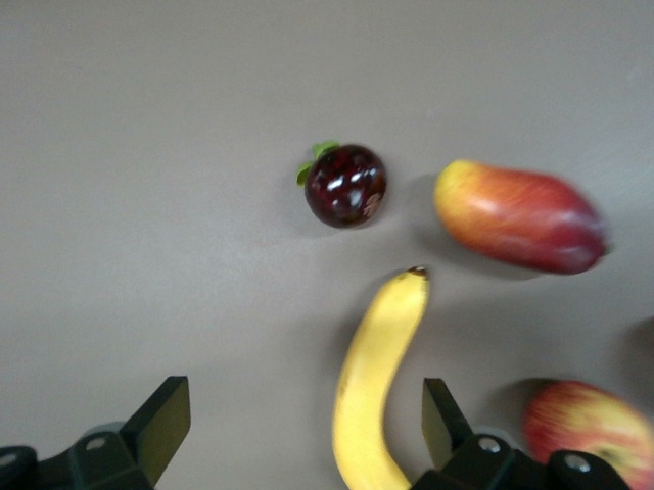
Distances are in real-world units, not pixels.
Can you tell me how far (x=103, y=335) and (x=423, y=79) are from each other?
343 mm

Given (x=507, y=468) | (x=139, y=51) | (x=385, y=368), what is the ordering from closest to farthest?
(x=507, y=468) < (x=385, y=368) < (x=139, y=51)

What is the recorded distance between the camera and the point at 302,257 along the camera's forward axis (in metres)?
0.324

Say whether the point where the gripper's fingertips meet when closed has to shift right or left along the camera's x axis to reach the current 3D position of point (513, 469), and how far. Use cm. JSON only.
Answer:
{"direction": "right", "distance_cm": 5.6}

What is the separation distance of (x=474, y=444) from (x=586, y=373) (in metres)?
0.260

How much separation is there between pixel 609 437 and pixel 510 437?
8.0 cm

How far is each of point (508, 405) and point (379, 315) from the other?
0.132m

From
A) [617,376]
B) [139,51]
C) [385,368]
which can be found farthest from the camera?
[139,51]

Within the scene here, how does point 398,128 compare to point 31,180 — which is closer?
point 398,128

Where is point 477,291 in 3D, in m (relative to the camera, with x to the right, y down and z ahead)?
(0.117, 0.033, 0.313)

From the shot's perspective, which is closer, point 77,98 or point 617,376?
point 617,376

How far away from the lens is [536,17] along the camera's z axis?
0.310 metres

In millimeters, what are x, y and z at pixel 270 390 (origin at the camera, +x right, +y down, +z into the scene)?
(-49, 116, 326)

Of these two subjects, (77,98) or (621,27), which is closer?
(621,27)

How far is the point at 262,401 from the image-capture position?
32.6cm

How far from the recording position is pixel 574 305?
307 mm

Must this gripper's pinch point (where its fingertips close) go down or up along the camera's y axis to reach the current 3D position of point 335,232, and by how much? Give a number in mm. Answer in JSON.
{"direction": "up", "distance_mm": 76}

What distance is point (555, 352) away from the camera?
308mm

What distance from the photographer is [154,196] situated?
33.4 cm

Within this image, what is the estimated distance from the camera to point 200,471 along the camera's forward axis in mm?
330

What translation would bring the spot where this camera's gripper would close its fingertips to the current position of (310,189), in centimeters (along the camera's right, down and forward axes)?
(-0.4, -10.5, 11.7)

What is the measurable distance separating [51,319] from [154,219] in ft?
0.417

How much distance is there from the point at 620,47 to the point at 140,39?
0.389 metres

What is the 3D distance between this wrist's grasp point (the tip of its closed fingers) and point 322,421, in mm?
177

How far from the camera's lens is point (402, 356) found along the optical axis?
31.8 centimetres

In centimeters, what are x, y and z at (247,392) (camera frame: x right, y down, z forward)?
(-6.8, 11.9, 32.7)

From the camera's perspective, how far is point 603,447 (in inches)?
9.65
